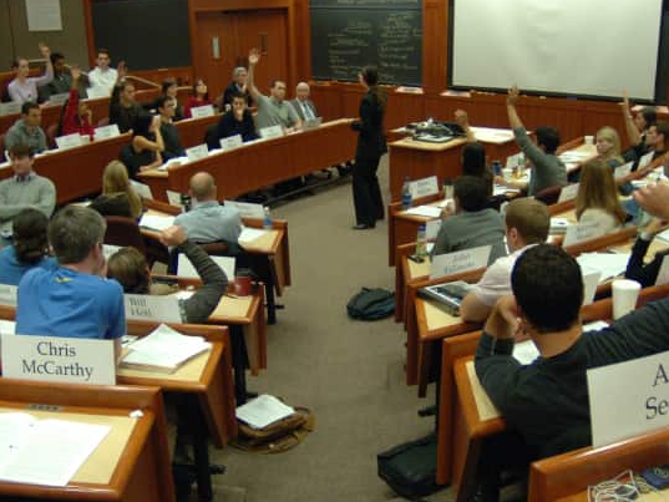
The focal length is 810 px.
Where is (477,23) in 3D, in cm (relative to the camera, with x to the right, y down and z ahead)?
(203, -322, 1151)

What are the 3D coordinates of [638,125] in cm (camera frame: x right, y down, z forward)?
(352, -145, 935)

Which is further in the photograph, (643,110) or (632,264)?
(643,110)

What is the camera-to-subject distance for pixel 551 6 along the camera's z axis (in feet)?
35.8

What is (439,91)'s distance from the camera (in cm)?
1197

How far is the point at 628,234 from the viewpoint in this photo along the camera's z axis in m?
4.46

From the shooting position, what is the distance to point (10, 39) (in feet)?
37.6

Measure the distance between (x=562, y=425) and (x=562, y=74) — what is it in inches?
376

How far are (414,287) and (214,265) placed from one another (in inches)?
39.5

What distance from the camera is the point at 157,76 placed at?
12.3 meters

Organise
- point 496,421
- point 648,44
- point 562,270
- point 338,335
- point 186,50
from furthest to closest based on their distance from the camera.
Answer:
point 186,50 > point 648,44 > point 338,335 > point 496,421 > point 562,270

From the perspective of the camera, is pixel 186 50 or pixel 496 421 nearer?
pixel 496 421

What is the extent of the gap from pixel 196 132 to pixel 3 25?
158 inches

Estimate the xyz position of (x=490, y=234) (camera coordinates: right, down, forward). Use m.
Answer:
(0.83, -0.08, 4.29)

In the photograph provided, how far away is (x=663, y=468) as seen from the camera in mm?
1881

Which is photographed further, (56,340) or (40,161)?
(40,161)

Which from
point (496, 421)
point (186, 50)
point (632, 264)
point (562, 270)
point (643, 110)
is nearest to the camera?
point (562, 270)

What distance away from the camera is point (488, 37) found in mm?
11462

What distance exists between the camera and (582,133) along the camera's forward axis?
1074 cm

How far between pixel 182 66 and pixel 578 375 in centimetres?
1114

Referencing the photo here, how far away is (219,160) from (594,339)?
6059mm

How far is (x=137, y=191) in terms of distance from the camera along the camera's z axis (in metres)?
5.99

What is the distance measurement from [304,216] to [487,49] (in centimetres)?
458
